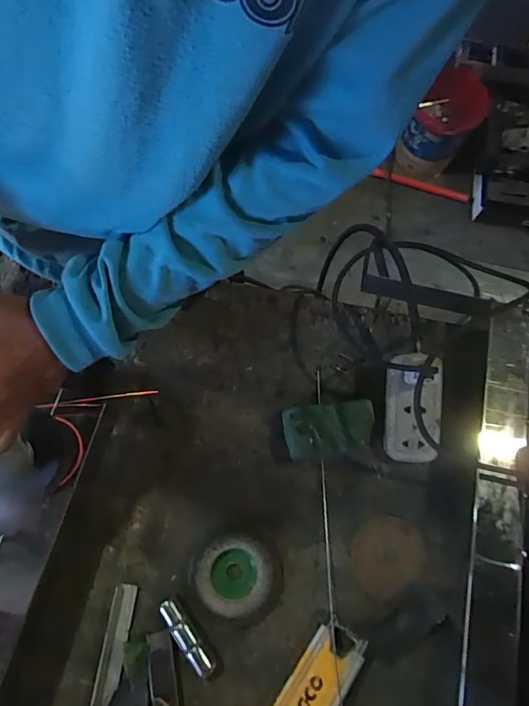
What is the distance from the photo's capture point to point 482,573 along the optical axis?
1.410ft

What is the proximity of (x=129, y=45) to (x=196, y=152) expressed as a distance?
6.7 centimetres

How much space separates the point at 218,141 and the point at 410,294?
0.323 meters

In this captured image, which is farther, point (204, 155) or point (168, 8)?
point (204, 155)

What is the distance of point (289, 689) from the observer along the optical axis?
17.13 inches

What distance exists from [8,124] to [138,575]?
42.7 cm

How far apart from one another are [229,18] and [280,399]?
0.409 m

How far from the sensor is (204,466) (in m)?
0.516

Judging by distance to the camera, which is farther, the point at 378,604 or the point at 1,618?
the point at 378,604

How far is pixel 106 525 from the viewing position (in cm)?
49.1

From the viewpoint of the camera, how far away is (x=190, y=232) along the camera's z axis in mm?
316

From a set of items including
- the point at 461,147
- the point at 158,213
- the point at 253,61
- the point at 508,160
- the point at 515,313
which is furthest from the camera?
the point at 461,147

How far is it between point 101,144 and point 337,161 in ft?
0.484

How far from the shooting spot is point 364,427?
0.499 metres

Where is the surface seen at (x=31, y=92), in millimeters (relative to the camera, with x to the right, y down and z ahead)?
(-113, -126, 219)

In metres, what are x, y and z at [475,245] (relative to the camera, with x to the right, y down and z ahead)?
(0.695, -0.354, 1.484)

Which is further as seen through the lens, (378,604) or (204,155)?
(378,604)

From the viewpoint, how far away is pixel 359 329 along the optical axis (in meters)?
0.570

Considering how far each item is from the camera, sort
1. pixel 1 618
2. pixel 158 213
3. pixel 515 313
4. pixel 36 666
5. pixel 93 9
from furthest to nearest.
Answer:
pixel 515 313
pixel 36 666
pixel 1 618
pixel 158 213
pixel 93 9

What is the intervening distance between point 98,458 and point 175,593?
167 millimetres

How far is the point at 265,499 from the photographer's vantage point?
19.85 inches

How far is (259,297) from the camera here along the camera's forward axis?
1.903 ft

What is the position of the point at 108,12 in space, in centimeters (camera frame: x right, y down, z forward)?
(-6.0, -13.1, 17.4)
